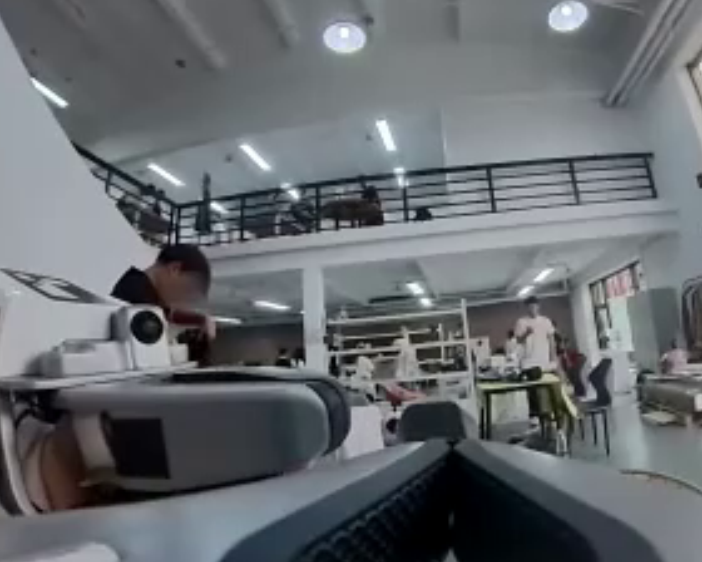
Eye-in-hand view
the point at (520,124) z-depth (feet): 16.8
distance from the point at (560,149) to the point at (567,214) (feet): 4.1
Euclidean distance the point at (660,71) to the point at (204,74) (feet): 24.2
point-to-point distance the point at (625,79)–the point at (520,124) (feet): 5.7
the point at (660,71) distance to camera (feet): 11.8
the point at (567,214) depth estimate (feet): 14.1
